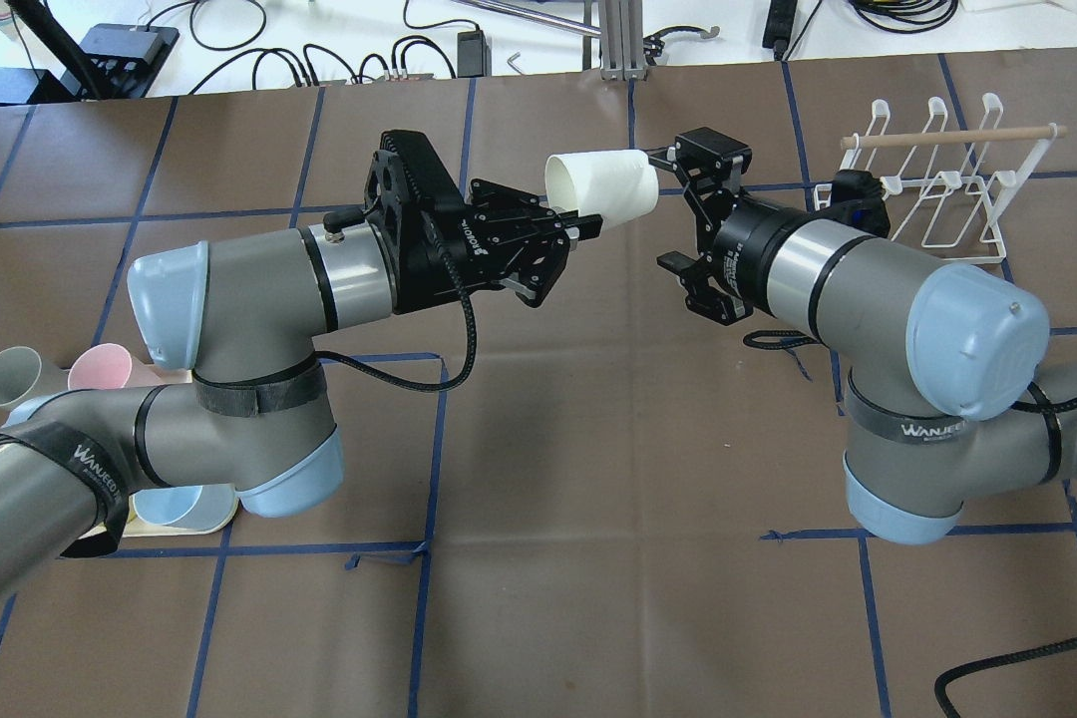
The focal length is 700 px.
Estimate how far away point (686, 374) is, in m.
0.866
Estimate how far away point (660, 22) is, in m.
1.227
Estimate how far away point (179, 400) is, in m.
0.481
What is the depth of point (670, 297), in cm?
91.0
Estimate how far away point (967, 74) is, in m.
1.039
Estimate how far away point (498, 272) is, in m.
0.522
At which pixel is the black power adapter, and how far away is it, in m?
(474, 52), 1.203 m
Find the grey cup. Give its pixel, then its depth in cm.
(13, 372), 85.9 cm
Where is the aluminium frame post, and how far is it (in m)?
(621, 21), 0.973 m
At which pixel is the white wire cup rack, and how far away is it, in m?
(979, 171), 0.923 m
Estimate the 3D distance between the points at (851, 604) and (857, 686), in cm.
8.0
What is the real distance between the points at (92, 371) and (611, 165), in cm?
70.3
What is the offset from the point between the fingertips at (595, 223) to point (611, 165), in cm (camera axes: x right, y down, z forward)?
1.4, -4.9, -0.4
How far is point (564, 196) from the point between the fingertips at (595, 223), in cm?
6.6
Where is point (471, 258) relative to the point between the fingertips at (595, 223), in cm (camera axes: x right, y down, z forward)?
-9.0, 4.1, -7.7
